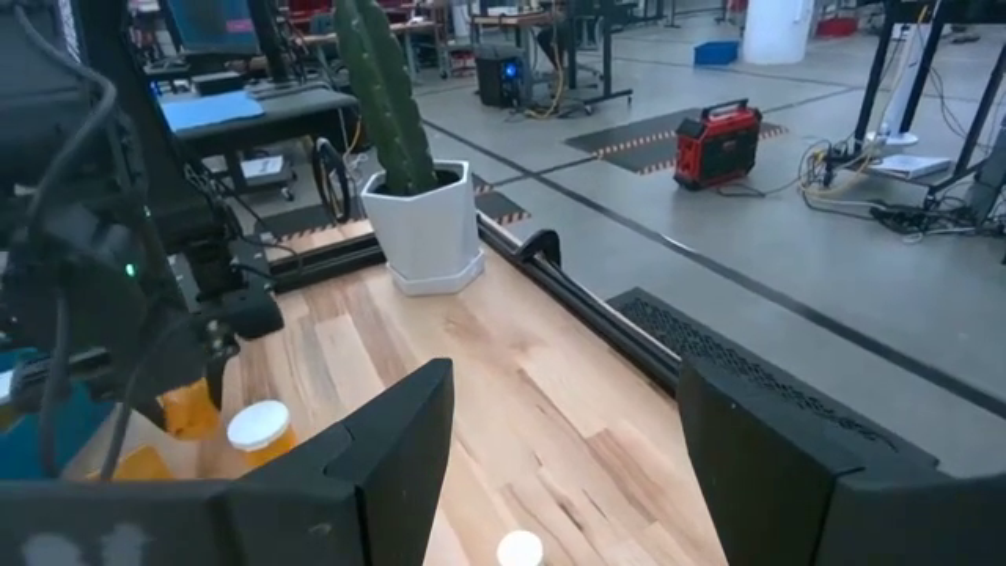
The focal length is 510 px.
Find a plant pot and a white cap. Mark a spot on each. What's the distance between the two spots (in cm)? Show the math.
Plant pot: pixel (425, 225), depth ≈ 61.3 cm
White cap: pixel (260, 423), depth ≈ 39.4 cm
Difference in the image plane ≈ 20.3 cm
Depth difference = 61.3 - 39.4 = 21.9 cm
Distance = √(difference in the image plane² + depth difference²) = √(20.3² + 21.9²) = 29.9 cm
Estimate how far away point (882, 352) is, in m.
1.71
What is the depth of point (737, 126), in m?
2.98
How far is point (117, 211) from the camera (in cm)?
32.3
